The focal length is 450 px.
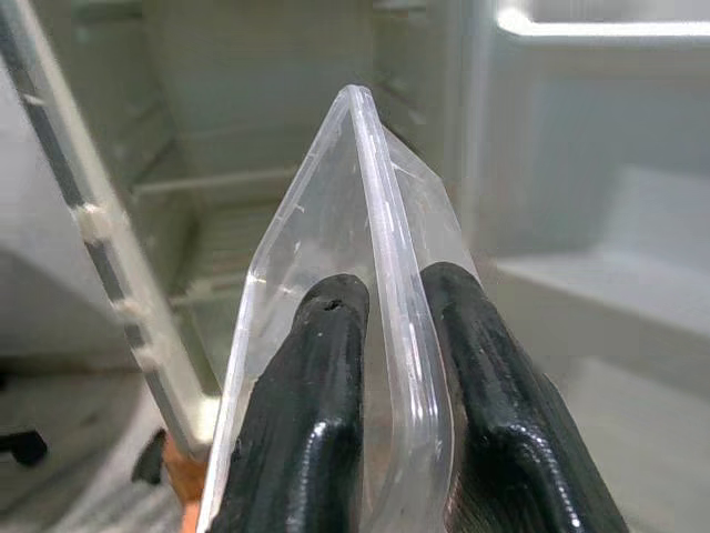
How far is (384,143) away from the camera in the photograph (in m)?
0.125

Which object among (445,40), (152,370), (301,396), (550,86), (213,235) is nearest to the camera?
(301,396)

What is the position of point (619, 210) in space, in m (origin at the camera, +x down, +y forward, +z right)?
(-0.042, 0.383, 0.226)

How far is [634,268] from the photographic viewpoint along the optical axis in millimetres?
378

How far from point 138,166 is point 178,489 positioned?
1.817ft

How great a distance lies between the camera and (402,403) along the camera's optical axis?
6.9cm

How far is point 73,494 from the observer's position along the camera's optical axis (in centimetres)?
91.6

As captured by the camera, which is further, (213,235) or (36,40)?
(213,235)

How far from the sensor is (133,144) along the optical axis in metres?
0.577

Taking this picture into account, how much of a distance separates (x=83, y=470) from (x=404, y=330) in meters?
1.150

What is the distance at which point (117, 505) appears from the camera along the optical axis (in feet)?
2.907

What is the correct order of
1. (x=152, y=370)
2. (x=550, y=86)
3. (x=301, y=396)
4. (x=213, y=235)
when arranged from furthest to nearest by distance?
1. (x=213, y=235)
2. (x=152, y=370)
3. (x=550, y=86)
4. (x=301, y=396)

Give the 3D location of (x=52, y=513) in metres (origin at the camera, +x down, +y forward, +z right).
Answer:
(0.500, 0.886, -0.595)

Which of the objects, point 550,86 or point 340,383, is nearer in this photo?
point 340,383

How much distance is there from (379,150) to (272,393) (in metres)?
0.076

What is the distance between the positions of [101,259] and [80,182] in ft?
0.300

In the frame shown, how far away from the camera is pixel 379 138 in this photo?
125 millimetres

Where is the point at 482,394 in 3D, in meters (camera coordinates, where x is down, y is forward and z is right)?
(0.018, 0.061, 0.017)

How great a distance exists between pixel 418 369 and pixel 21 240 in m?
1.167

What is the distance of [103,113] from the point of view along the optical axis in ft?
1.674

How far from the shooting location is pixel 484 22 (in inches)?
13.27

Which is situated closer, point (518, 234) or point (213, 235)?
point (518, 234)

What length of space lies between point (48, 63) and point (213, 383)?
51.8 cm
